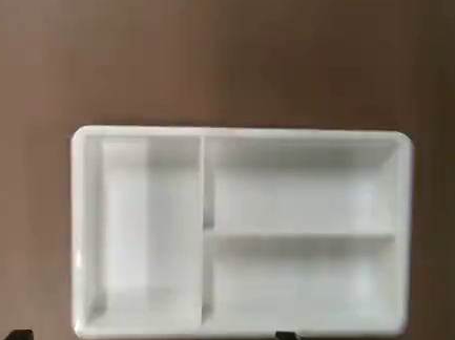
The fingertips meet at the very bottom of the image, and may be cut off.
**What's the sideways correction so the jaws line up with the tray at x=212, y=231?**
right by 32 millimetres

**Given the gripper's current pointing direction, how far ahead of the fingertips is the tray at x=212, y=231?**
roughly 158 millimetres

